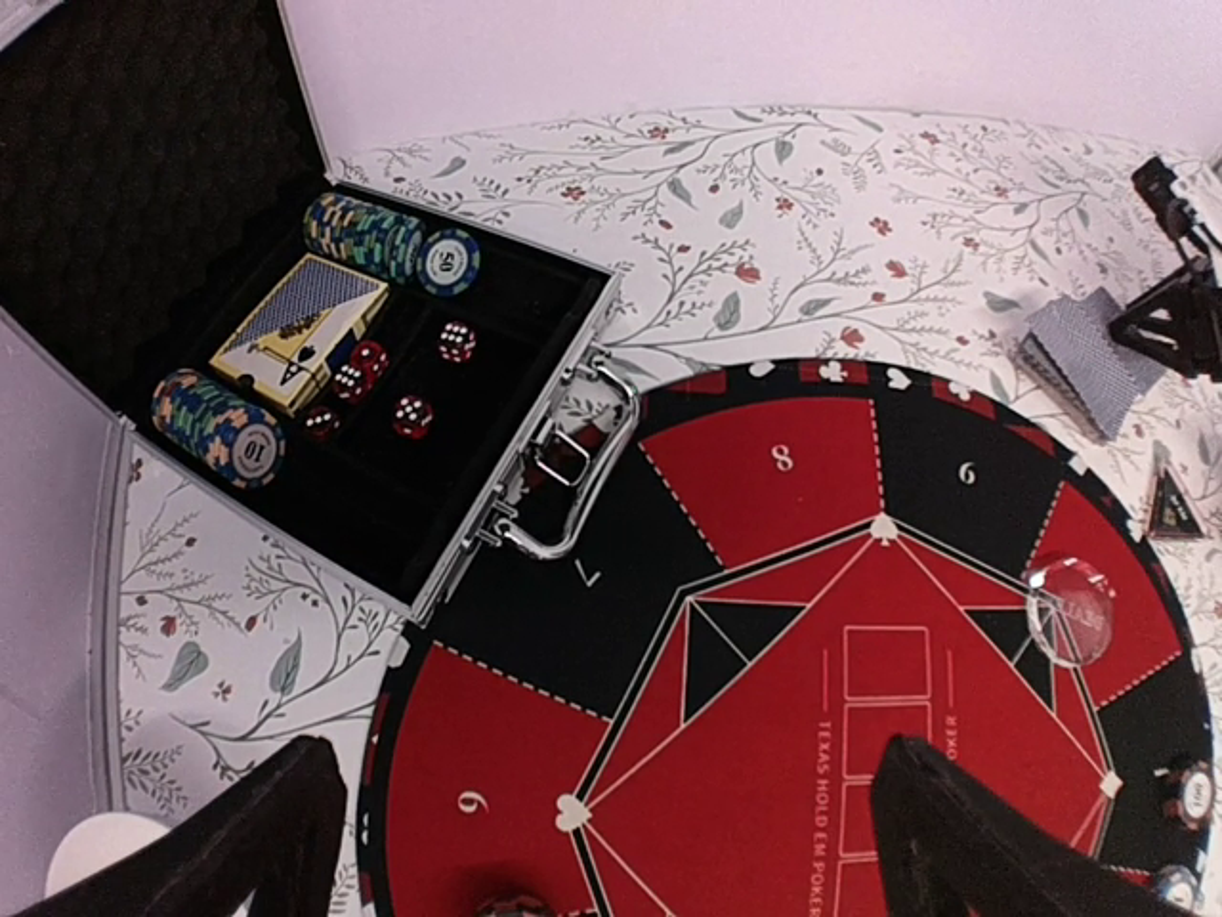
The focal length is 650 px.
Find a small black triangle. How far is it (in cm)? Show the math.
Position in the image: (753, 625)
Endpoints: (748, 656), (750, 604)
Span in the image = √((750 - 748)² + (656 - 604)²) = 52 px
Physical span ≈ 2.4 cm
Depth = focal length × physical span / span in the image = 650 × 2.4 / 52 = 30.0 cm
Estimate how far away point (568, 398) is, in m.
0.339
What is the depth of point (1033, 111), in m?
0.478
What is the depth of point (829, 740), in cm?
26.5
